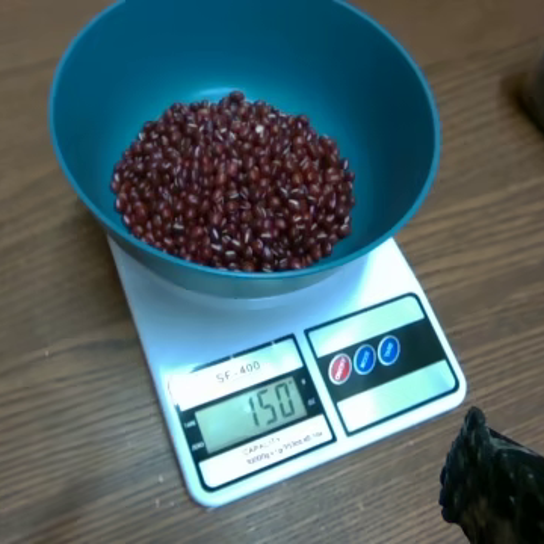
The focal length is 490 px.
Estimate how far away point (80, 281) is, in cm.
27.8
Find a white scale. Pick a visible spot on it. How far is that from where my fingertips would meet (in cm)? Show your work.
Where the fingertips would meet: at (219, 447), depth: about 9.5 cm
White scale: at (301, 372), depth: about 24.6 cm
Ahead = object depth - fingertip depth = 24.6 - 9.5 = 15.1 cm
Right of the fingertips: about 3.9 cm
Down from the fingertips: about 1.6 cm
Straight-line distance = sqrt(ahead^2 + right^2 + down^2) = sqrt(15.1^2 + 3.9^2 + 1.6^2) = 15.7 cm
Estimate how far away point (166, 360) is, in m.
0.242
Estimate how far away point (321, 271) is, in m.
0.178
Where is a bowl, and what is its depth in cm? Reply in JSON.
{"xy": [304, 53], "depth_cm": 26.4}
